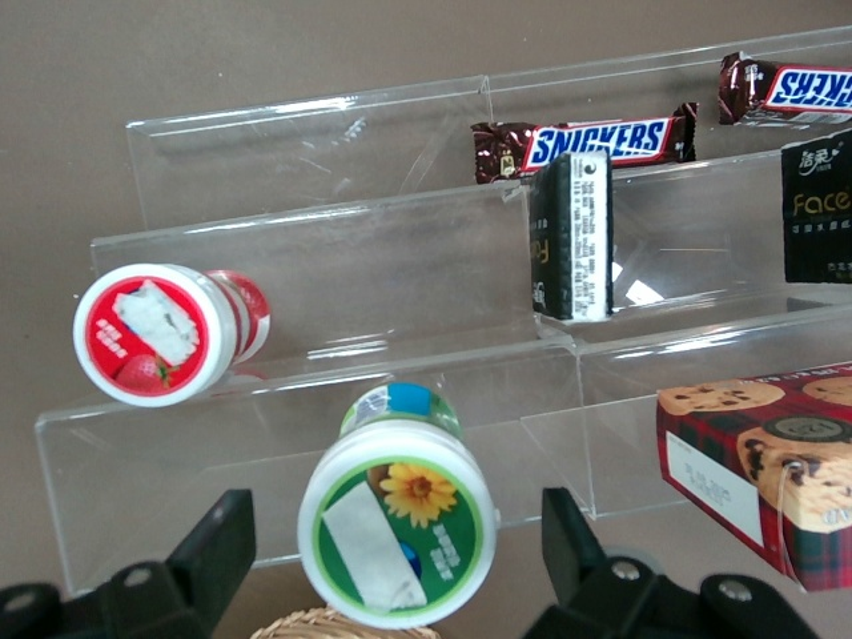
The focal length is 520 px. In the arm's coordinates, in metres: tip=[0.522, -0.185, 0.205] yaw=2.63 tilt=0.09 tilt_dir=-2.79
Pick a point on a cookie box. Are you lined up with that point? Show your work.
Cookie box: pixel (755, 449)
Spot straight below the gripper: (400, 496)
Error right in the picture ≈ 0.110 m
Error up in the picture ≈ 0.010 m
Picture right, in the arm's axes = (cos(yaw), sin(yaw)) = (cos(2.63), sin(2.63)) = (-0.872, 0.490)
Picture up, in the arm's axes = (-sin(yaw), cos(yaw)) = (-0.490, -0.872)
Move = error right * picture right + error up * picture up = 0.110 * (-0.872, 0.490) + 0.010 * (-0.490, -0.872) = (-0.101, 0.045) m
Target = tip + move = (0.522, -0.185) + (-0.101, 0.045) = (0.421, -0.140) m
Distance to move = sqrt((-0.101)^2 + 0.045^2) = 0.111 m
Lined up (within 0.02 m)? 0.111 >= 0.02, so no
